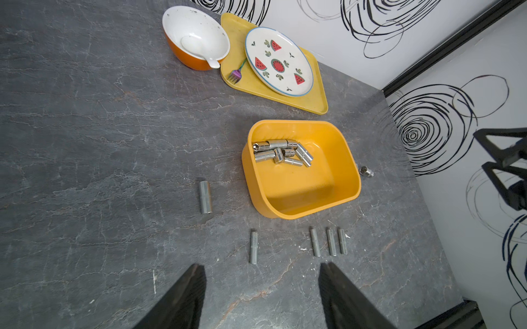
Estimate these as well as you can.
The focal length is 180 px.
- how much further forward from fingertips to the short socket at [264, 155]
- ~26.3 centimeters
- What lateral correction lines the TCP up with the short socket at [264, 155]?
- right 0.6 centimeters
